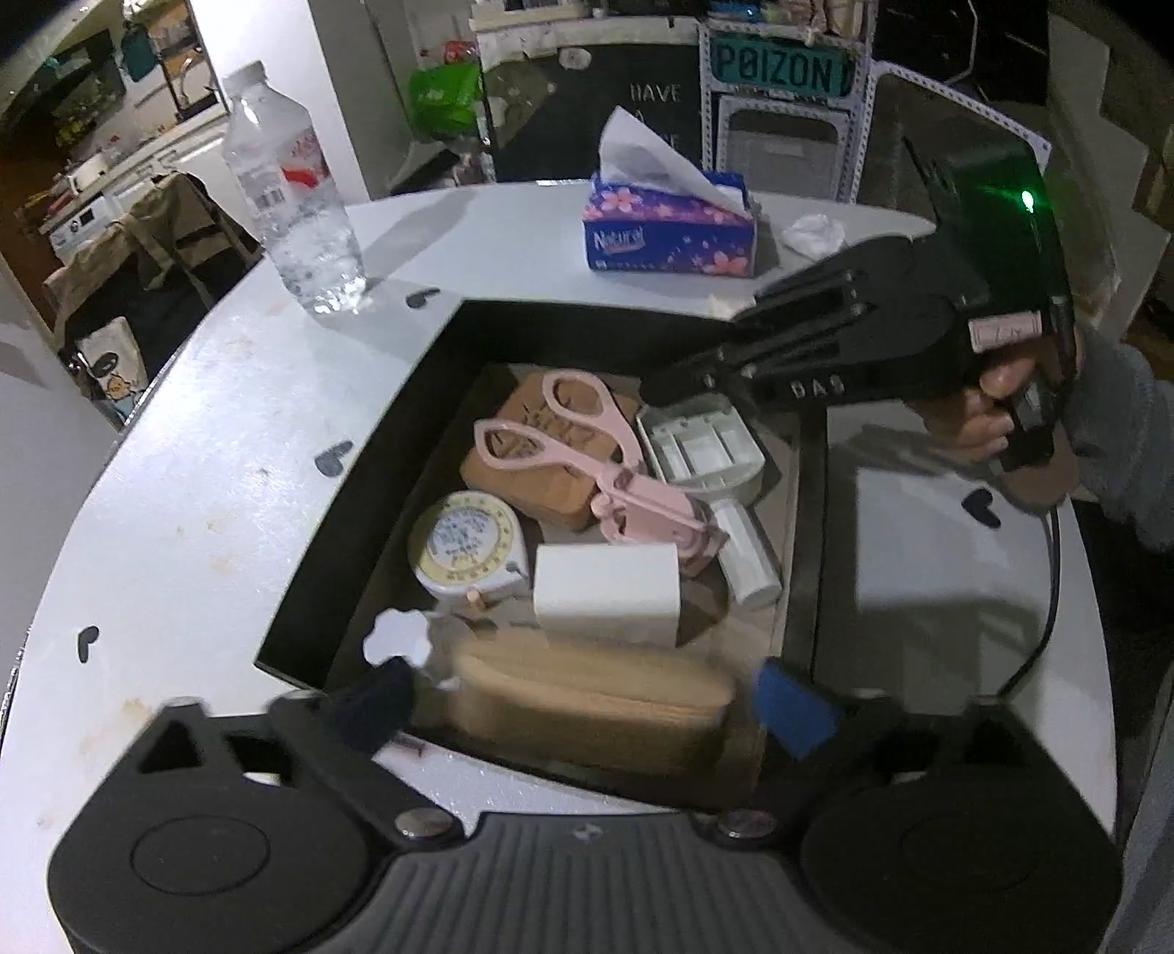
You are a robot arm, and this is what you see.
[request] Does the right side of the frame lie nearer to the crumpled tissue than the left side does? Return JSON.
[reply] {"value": "yes"}
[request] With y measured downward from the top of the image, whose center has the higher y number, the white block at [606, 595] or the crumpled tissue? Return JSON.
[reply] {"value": "the white block"}
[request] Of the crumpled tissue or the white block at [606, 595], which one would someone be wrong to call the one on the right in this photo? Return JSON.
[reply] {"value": "the white block"}
